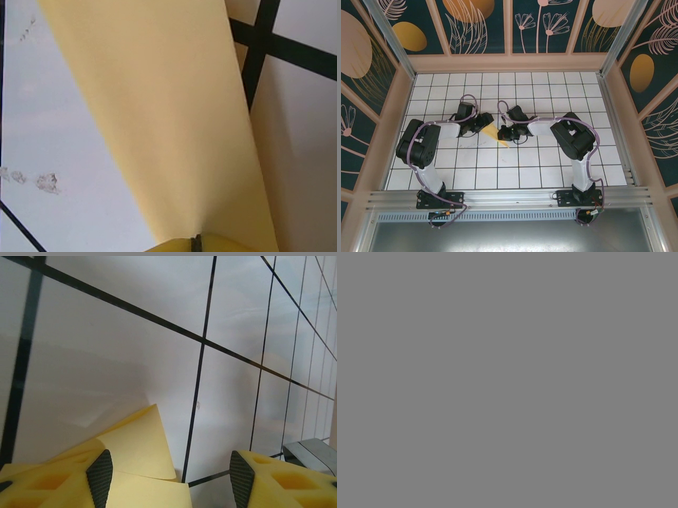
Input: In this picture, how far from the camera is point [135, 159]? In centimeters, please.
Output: 10.5
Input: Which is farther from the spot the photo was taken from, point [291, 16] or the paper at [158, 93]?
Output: paper at [158, 93]
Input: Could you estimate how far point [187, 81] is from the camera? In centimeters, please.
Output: 8.5
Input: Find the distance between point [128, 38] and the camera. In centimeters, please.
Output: 9.6
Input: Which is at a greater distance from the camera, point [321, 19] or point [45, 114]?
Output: point [45, 114]
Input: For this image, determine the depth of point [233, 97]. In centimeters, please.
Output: 7.9
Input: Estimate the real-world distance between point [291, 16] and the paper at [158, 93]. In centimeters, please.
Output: 3.4
